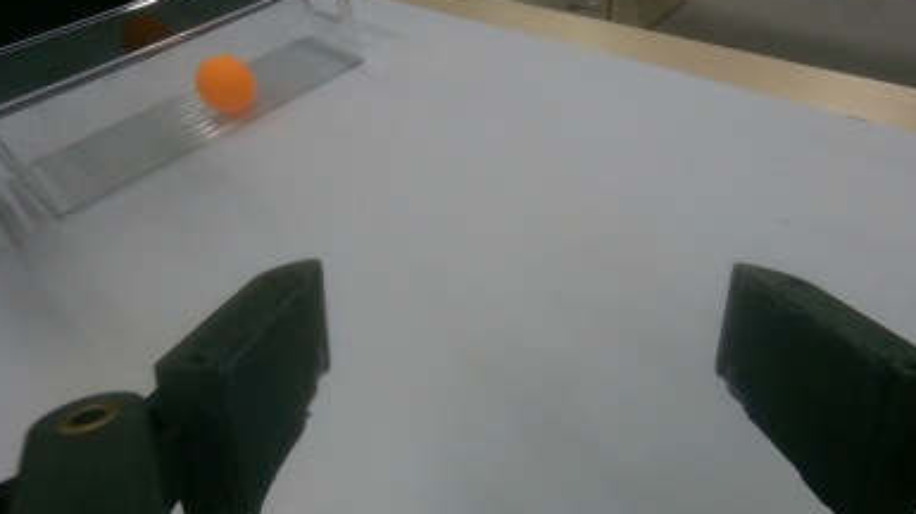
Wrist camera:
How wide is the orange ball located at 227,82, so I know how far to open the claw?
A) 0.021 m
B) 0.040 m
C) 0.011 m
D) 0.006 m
B

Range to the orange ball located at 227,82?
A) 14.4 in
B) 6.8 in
A

